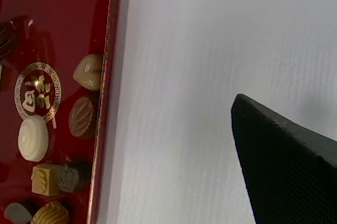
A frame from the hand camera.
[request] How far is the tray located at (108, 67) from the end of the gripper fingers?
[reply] ~15.2 centimeters
